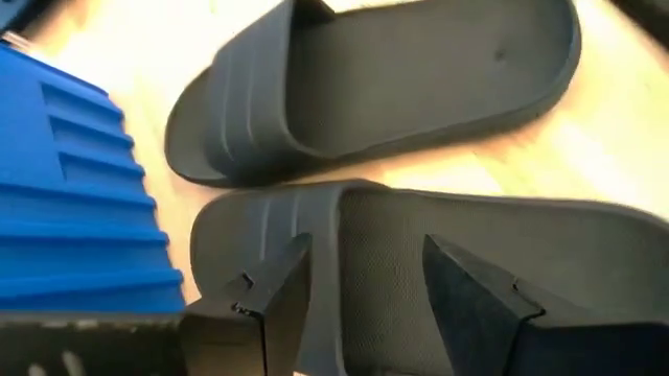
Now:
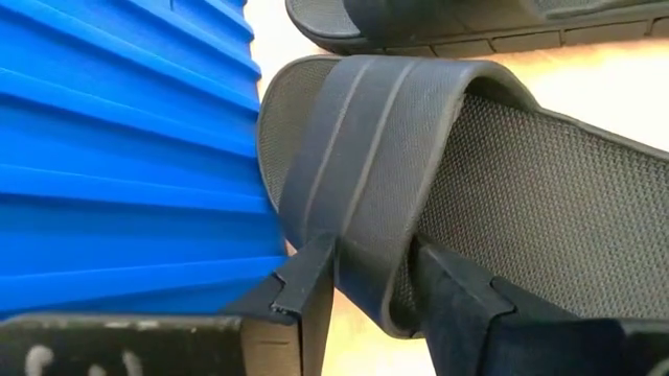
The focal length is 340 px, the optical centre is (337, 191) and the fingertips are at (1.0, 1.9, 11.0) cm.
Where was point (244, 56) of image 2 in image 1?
[137, 195]
